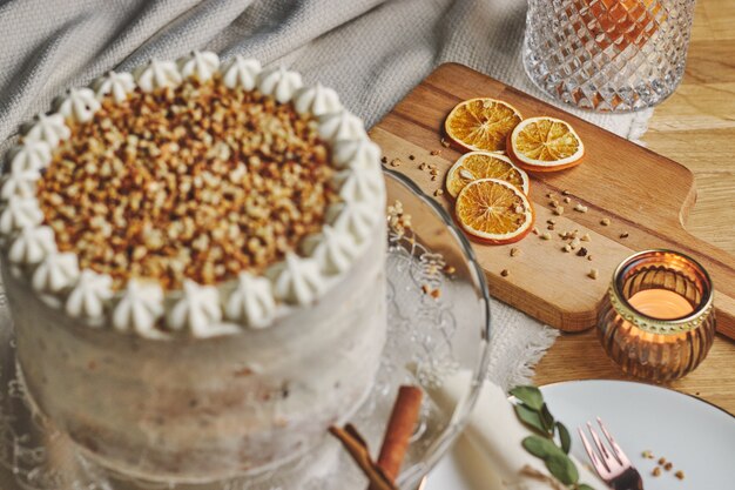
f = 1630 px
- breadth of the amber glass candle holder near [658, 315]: 7.1 centimetres
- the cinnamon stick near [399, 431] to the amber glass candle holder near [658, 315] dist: 25.9 centimetres
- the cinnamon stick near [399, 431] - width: 1.3 centimetres
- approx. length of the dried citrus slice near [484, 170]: 5.8 centimetres
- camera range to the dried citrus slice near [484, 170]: 116.7 centimetres
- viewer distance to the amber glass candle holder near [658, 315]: 105.5 centimetres
